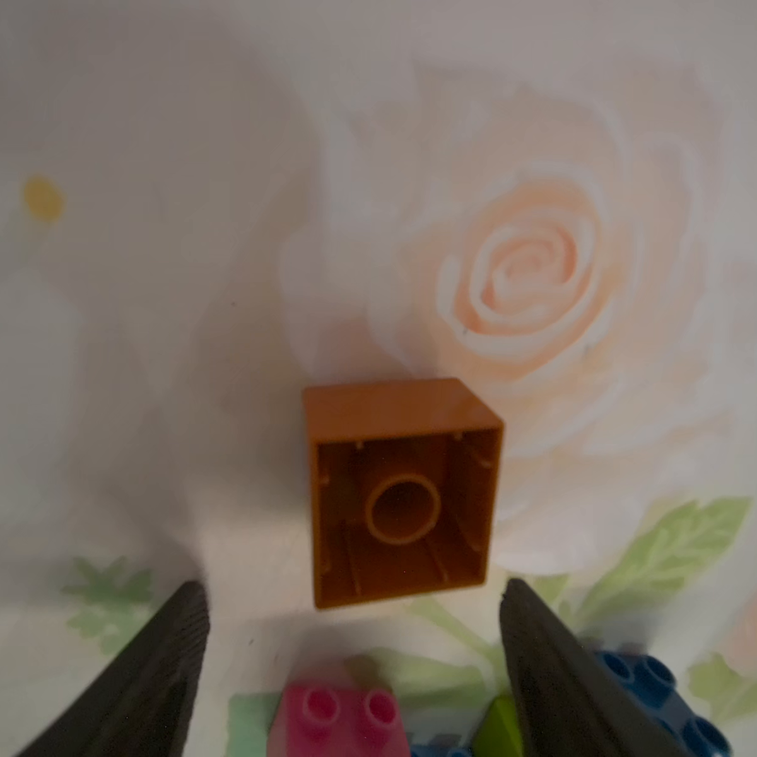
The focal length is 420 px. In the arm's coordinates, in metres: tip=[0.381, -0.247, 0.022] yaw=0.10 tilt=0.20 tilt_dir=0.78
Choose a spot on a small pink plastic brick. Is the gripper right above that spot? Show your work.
Small pink plastic brick: at (327, 721)
Where the gripper would land: (351, 570)
Offset right in the image: about -0.008 m
Offset up in the image: about -0.032 m
Image right, in the arm's axes = (cos(yaw), sin(yaw)) = (cos(0.10), sin(0.10)) = (0.995, 0.100)
Image up, in the arm's axes = (-sin(yaw), cos(yaw)) = (-0.100, 0.995)
Move = offset right * image right + offset up * image up = -0.008 * (0.995, 0.100) + (-0.032) * (-0.100, 0.995) = (-0.005, -0.033) m
Goal = tip + move = (0.381, -0.247) + (-0.005, -0.033) = (0.376, -0.280) m
Length of the move = sqrt((-0.005)^2 + (-0.033)^2) = 0.033 m
Lined up (within 0.02 m)? 0.033 >= 0.02, so no
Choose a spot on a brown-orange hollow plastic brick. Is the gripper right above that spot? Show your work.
Brown-orange hollow plastic brick: at (398, 550)
Where the gripper would land: (351, 570)
Offset right in the image: about 0.006 m
Offset up in the image: about 0.020 m
Image right, in the arm's axes = (cos(yaw), sin(yaw)) = (cos(0.10), sin(0.10)) = (0.995, 0.100)
Image up, in the arm's axes = (-sin(yaw), cos(yaw)) = (-0.100, 0.995)
Move = offset right * image right + offset up * image up = 0.006 * (0.995, 0.100) + 0.020 * (-0.100, 0.995) = (0.004, 0.021) m
Goal = tip + move = (0.381, -0.247) + (0.004, 0.021) = (0.385, -0.226) m
Length of the move = sqrt(0.004^2 + 0.021^2) = 0.021 m
Lined up (within 0.02 m)? 0.021 >= 0.02, so no
